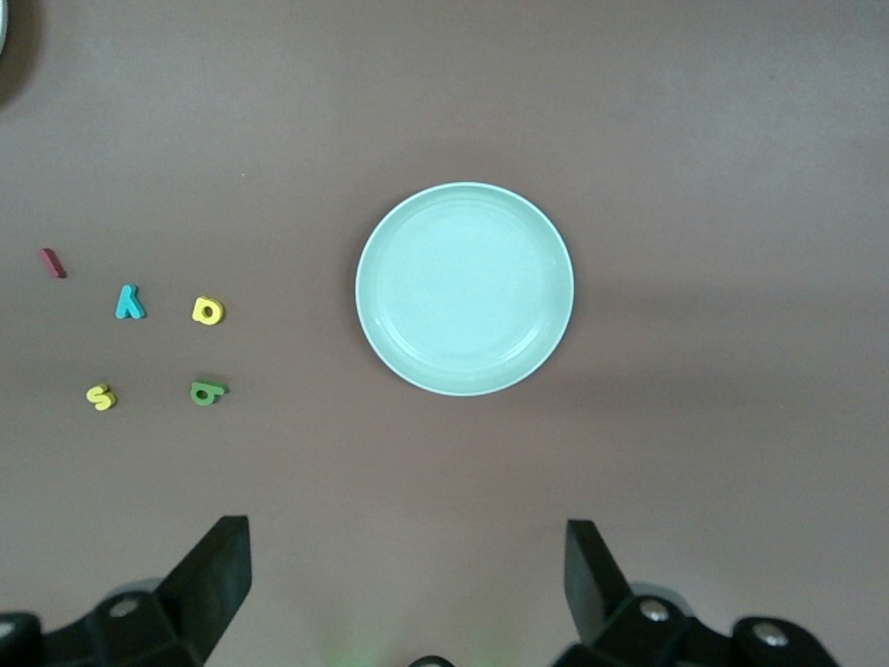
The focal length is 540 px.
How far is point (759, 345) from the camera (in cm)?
53.5
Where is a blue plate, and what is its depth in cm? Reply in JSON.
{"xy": [464, 284], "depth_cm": 51.0}
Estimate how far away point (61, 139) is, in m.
0.470
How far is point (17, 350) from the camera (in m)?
0.527
